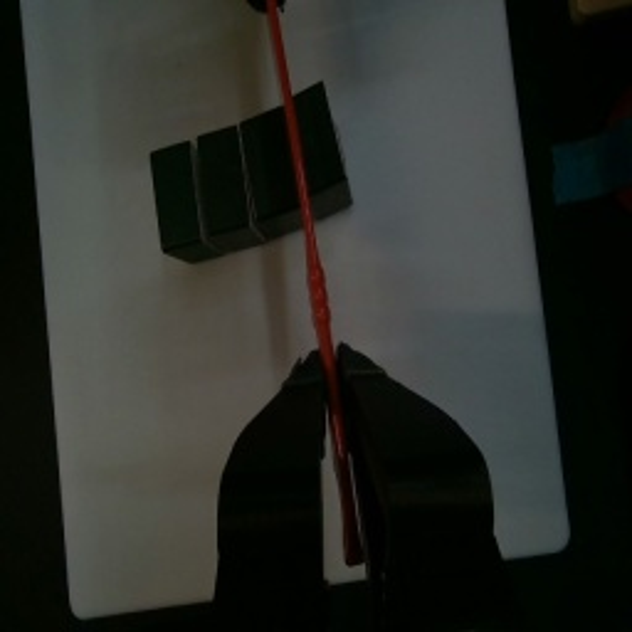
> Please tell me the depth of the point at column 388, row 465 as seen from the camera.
Approximately 0.075 m.
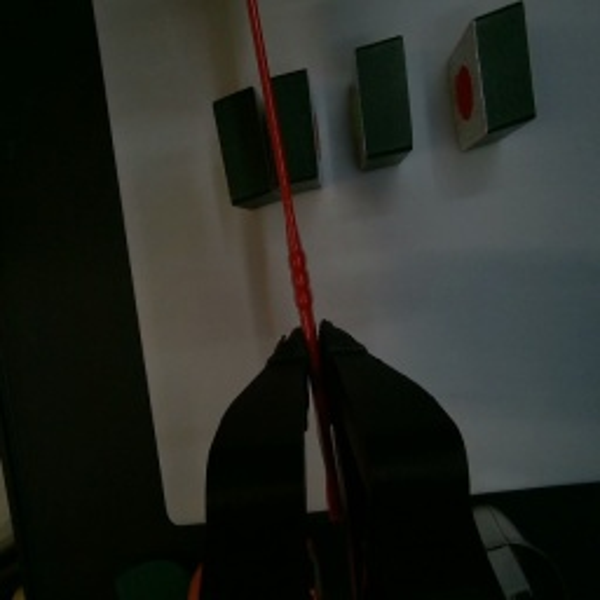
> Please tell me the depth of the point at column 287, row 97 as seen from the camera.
Approximately 0.146 m.
